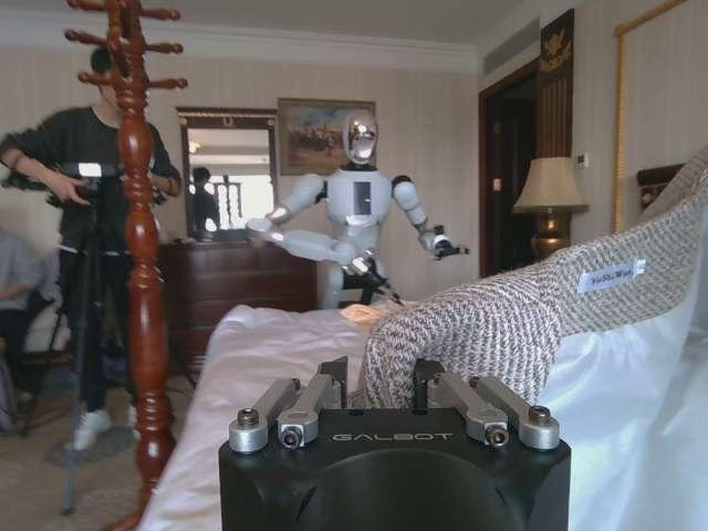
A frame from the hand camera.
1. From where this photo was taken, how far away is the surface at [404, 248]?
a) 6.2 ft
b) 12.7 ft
b)
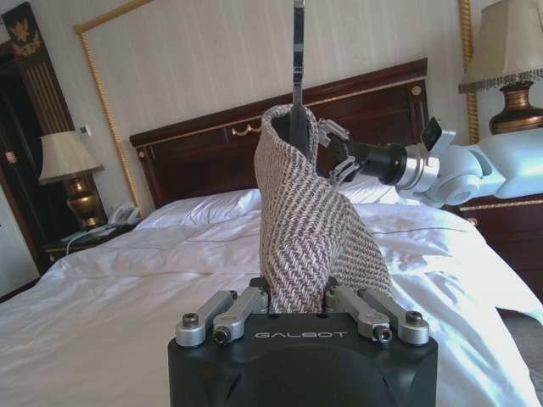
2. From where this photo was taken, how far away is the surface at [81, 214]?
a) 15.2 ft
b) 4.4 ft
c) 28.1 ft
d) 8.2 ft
d)
